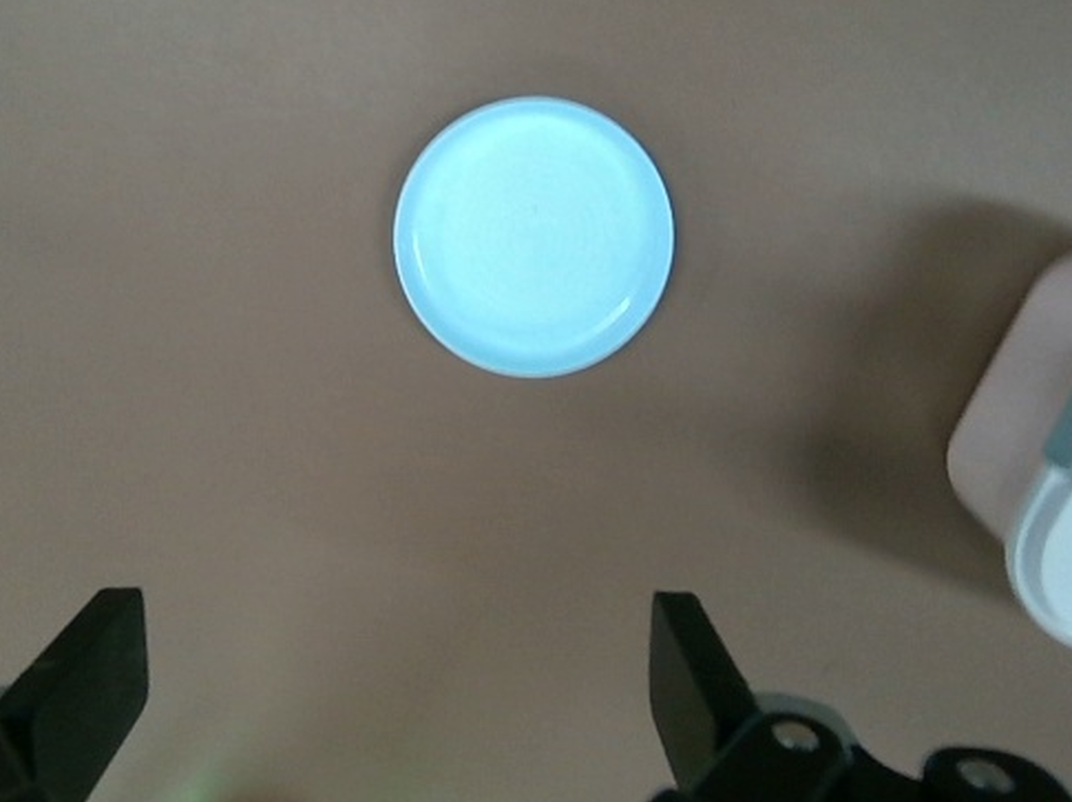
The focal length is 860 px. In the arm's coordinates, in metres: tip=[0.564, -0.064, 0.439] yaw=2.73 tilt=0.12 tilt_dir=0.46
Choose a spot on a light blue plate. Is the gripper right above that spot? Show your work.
Light blue plate: at (536, 224)
Going straight down, the gripper lands at: (484, 293)
Gap right in the picture ≈ 0.036 m
Gap up in the picture ≈ 0.047 m
Picture right, in the arm's axes = (cos(yaw), sin(yaw)) = (cos(2.73), sin(2.73)) = (-0.916, 0.400)
Picture up, in the arm's axes = (-sin(yaw), cos(yaw)) = (-0.400, -0.916)
Move = gap right × picture right + gap up × picture up = 0.036 × (-0.916, 0.400) + 0.047 × (-0.400, -0.916) = (-0.052, -0.029) m
Target = tip + move = (0.564, -0.064) + (-0.052, -0.029) = (0.512, -0.093) m
Length of the move = √((-0.052)² + (-0.029)²) = 0.060 m
Lined up (within 0.02 m)? 0.060 ≥ 0.02, so no
